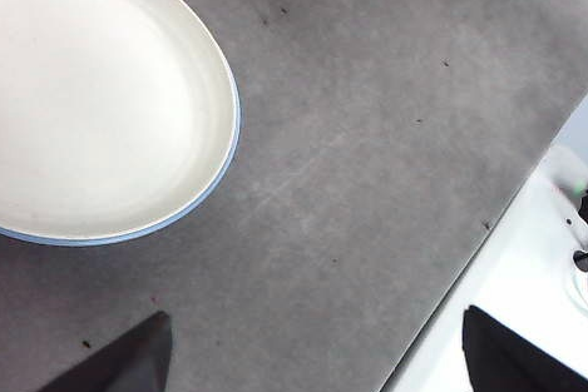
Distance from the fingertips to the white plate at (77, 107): 11 in.
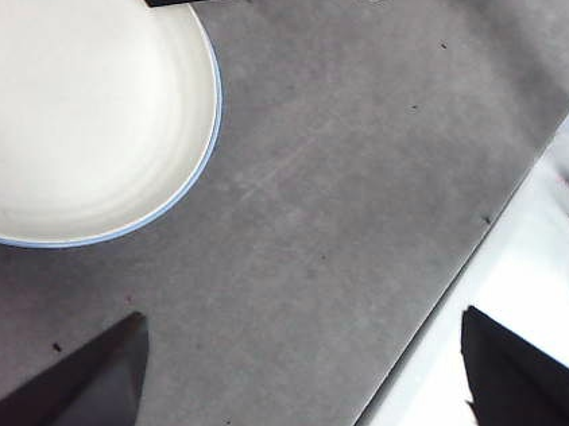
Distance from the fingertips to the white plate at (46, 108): 10 in.
